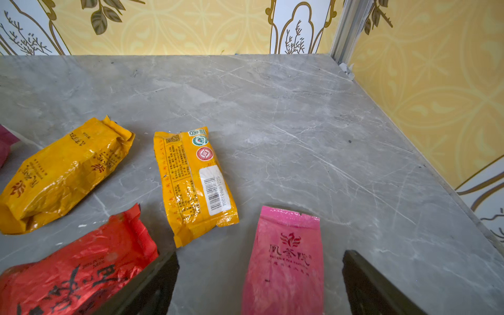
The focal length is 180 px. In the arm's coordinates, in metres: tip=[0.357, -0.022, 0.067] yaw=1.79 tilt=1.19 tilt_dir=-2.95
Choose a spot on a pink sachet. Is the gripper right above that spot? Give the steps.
Pink sachet: at (283, 258)
Going straight down, the gripper lands at: (254, 273)
Offset right in the picture ≈ 0.022 m
Offset up in the picture ≈ 0.010 m
Picture right, in the arm's axes = (cos(yaw), sin(yaw)) = (cos(1.79), sin(1.79)) = (-0.217, 0.976)
Picture up, in the arm's axes = (-sin(yaw), cos(yaw)) = (-0.976, -0.217)
Move = offset right × picture right + offset up × picture up = 0.022 × (-0.217, 0.976) + 0.010 × (-0.976, -0.217) = (-0.015, 0.019) m
New position = tip + move = (0.357, -0.022) + (-0.015, 0.019) = (0.342, -0.003) m
Length of the move = √((-0.015)² + 0.019²) = 0.024 m
Lined up (within 0.02 m)? 0.024 ≥ 0.02, so no
